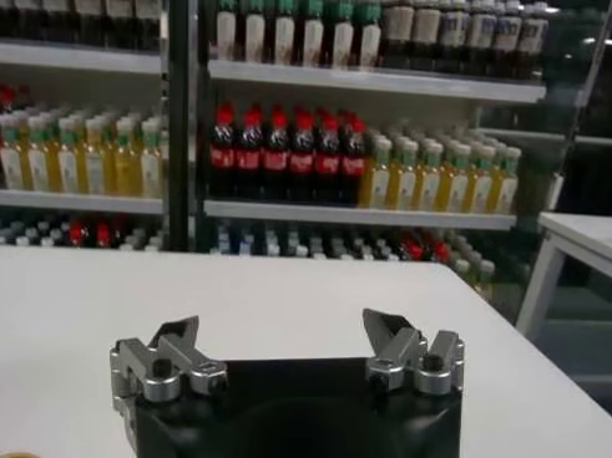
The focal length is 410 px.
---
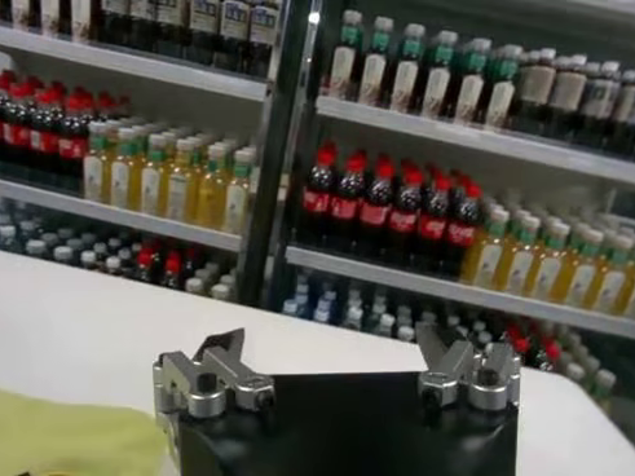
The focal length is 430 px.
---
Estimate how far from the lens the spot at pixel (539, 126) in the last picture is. 37.8 inches
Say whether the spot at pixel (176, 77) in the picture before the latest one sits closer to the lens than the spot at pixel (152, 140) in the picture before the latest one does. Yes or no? Yes
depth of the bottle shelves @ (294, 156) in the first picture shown 43.2 inches
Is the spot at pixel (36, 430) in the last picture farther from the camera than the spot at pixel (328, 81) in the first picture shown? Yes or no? No
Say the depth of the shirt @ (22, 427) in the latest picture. 11.8 inches
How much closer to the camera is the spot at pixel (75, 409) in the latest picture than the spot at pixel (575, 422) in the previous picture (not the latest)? 2.4 inches
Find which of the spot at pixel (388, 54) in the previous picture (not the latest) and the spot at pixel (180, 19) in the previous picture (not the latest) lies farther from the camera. The spot at pixel (388, 54) in the previous picture (not the latest)
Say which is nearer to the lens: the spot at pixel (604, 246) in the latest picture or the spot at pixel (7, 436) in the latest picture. The spot at pixel (7, 436) in the latest picture
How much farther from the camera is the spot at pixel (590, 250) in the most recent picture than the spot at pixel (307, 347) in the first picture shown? 20.8 inches
